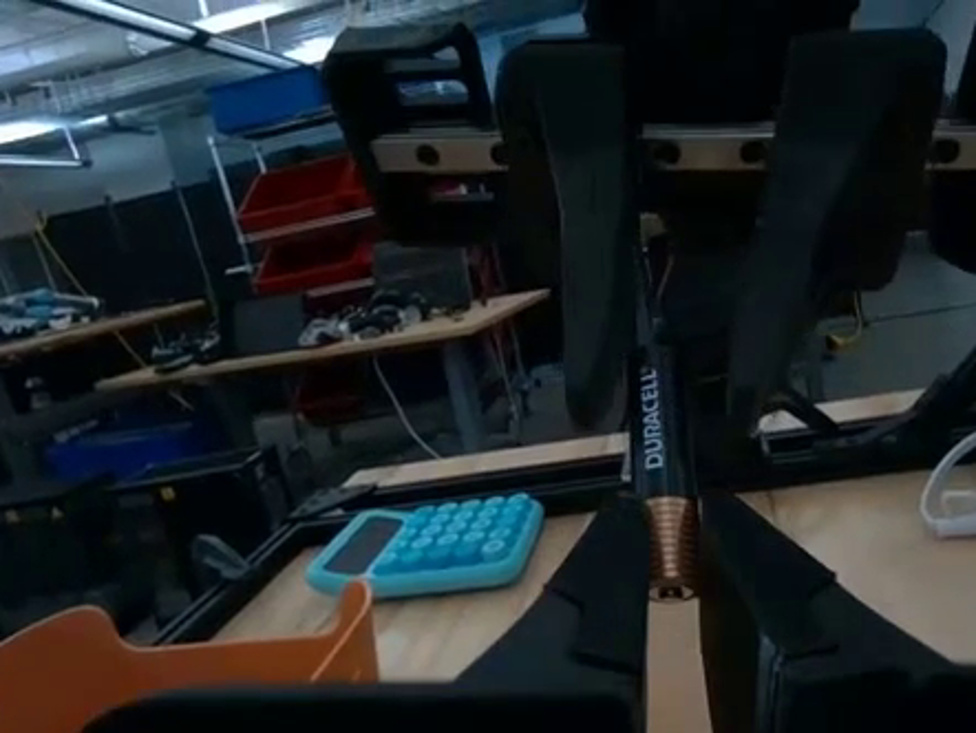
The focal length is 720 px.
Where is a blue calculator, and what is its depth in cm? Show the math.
Position in the image: (449, 548)
Edges: (312, 561), (536, 537)
Apparent size = sqrt((536 - 312)**2 + (561 - 537)**2) = 225 px
Physical size ~ 16.1 cm
Depth = focal length * physical size / apparent size = 720 * 16.1 / 225 = 51.5 cm
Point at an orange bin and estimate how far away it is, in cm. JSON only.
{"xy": [60, 672], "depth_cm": 37.0}
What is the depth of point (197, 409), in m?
2.99
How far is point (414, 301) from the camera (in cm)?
270.3
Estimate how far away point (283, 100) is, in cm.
319.9
